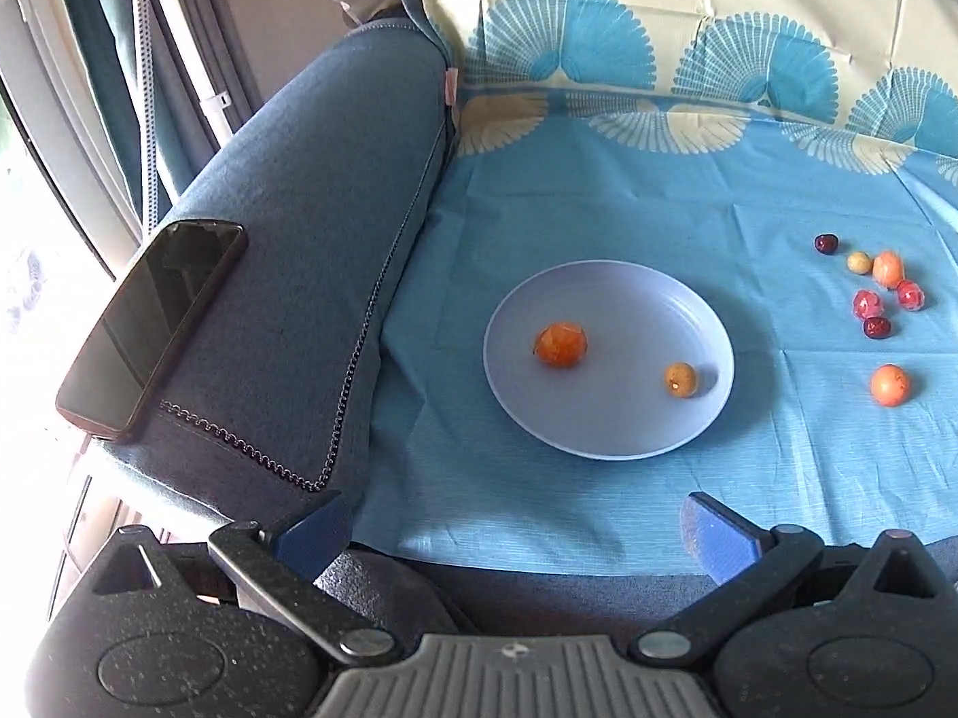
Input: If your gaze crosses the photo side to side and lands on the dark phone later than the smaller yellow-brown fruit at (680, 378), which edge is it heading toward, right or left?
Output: Left
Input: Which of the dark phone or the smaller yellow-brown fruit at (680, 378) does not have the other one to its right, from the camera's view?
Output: The smaller yellow-brown fruit
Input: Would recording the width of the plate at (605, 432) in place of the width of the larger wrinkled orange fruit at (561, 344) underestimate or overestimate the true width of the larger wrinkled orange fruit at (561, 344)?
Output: Overestimate
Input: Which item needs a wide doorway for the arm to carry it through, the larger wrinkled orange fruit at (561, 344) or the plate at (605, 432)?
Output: The plate
